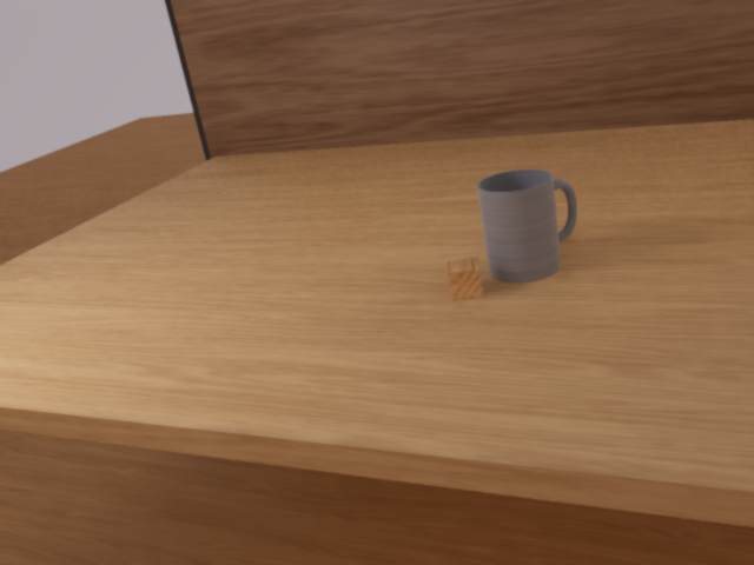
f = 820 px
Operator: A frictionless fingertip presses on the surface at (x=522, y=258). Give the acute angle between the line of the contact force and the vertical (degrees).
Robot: 89
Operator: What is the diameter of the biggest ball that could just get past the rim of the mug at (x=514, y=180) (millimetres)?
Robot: 71
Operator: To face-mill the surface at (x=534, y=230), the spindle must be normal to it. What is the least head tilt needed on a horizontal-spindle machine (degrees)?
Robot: 1
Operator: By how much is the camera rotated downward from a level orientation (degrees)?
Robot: 22
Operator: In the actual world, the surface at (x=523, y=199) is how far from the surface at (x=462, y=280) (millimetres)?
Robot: 97
